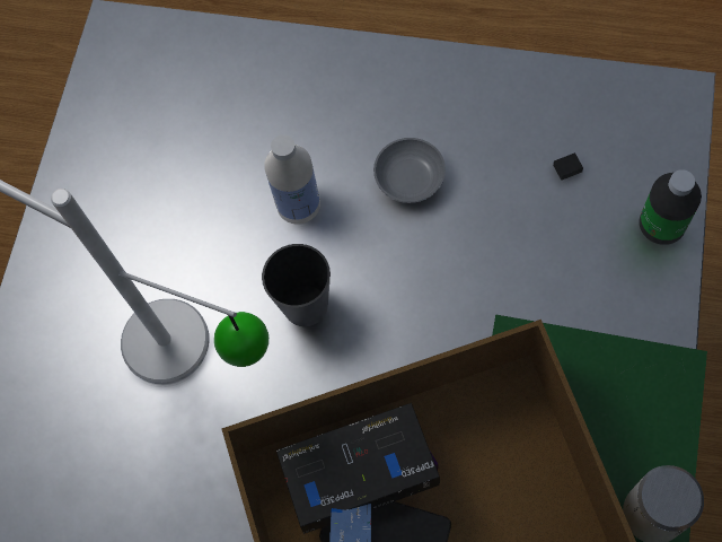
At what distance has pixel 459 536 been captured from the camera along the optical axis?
1.31 meters

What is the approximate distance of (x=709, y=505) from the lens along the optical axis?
2169 mm

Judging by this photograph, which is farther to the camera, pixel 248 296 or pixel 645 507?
pixel 248 296

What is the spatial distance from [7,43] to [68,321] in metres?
1.49

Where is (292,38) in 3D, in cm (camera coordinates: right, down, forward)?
(-10.1, -34.5, 159.9)

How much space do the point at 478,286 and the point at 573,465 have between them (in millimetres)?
266

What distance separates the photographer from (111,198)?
1517 millimetres

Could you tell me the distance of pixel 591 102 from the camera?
5.011 ft

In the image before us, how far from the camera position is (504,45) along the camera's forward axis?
260.9 centimetres

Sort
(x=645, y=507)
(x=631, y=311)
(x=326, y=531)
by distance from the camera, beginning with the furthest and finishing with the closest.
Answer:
(x=631, y=311) → (x=326, y=531) → (x=645, y=507)

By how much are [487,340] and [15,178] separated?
1.63 meters

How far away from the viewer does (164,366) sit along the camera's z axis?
1.40m

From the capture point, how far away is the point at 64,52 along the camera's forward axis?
2.68 metres

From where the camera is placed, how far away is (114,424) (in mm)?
1392

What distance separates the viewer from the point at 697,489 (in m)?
1.21

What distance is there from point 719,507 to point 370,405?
112.2cm

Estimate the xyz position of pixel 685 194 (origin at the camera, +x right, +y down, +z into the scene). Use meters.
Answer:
(0.405, -0.095, 1.337)

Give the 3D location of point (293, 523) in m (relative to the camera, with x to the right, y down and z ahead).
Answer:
(-0.083, 0.311, 1.327)

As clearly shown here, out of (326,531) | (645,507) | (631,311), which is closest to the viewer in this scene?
(645,507)

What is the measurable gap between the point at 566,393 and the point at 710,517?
1.08 meters

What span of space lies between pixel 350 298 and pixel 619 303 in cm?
35.6

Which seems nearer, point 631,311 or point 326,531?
point 326,531
